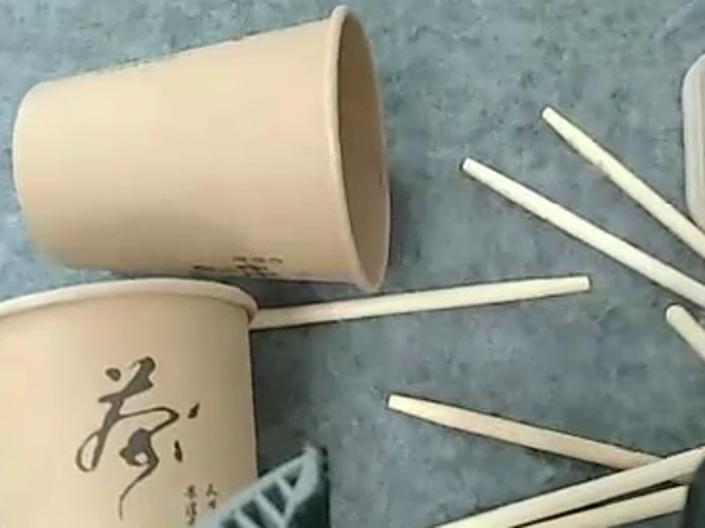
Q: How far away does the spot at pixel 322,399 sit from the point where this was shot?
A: 23.4 cm
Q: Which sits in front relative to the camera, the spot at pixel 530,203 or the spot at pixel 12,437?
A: the spot at pixel 12,437
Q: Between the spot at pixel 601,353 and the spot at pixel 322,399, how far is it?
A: 7.7 cm
